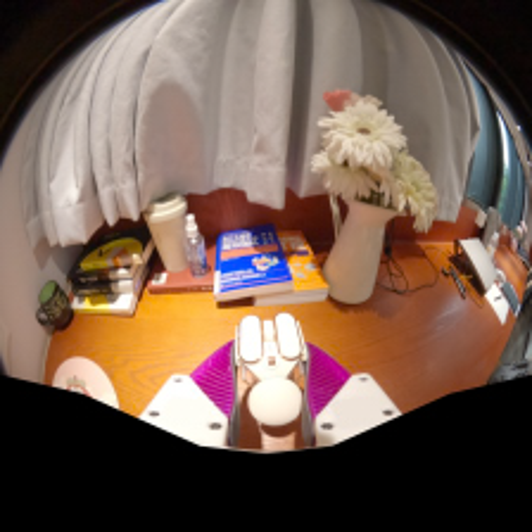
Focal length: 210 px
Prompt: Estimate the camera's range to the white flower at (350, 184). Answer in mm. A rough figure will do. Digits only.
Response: 256

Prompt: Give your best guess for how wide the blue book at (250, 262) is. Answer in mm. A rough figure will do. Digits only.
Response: 136

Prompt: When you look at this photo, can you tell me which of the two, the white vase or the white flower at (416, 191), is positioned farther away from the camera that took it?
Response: white vase

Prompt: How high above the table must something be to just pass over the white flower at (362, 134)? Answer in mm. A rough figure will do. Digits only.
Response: 370

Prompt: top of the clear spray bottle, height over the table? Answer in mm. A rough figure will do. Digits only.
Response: 157

